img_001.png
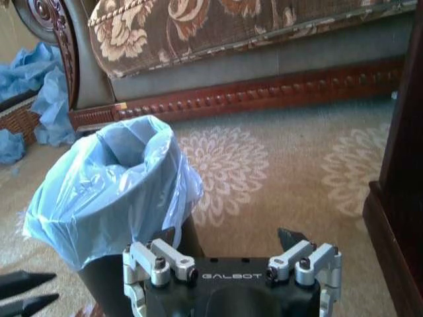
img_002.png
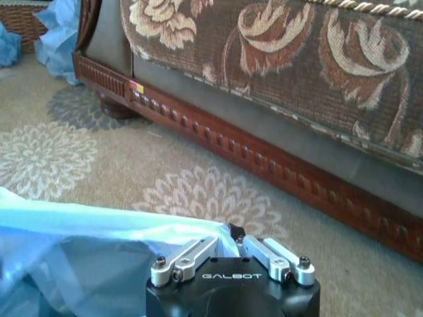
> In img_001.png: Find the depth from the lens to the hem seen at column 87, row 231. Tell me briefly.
Approximately 27.9 centimeters.
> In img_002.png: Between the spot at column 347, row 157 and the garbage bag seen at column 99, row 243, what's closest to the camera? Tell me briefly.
The garbage bag seen at column 99, row 243, I think.
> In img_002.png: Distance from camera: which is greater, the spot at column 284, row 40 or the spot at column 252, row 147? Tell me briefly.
The farther one is the spot at column 252, row 147.
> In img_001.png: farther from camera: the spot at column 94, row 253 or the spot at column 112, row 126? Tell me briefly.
I'd go with the spot at column 112, row 126.
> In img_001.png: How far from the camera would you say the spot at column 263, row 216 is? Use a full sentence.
The camera is 56.7 centimeters from the spot at column 263, row 216.
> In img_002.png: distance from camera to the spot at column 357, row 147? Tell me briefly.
Its depth is about 41.2 centimeters.
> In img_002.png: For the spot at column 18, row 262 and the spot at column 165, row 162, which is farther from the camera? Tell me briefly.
The spot at column 165, row 162, it's more distant.
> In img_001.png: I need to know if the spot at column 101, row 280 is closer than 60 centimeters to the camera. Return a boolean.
true
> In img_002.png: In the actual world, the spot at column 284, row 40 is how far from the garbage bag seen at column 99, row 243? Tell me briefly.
Somewhere around 38.5 centimeters.
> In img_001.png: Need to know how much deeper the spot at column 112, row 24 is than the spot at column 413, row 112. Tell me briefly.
It's 33.8 centimeters farther away.
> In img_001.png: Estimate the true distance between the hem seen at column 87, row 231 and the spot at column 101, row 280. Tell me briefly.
8.2 centimeters
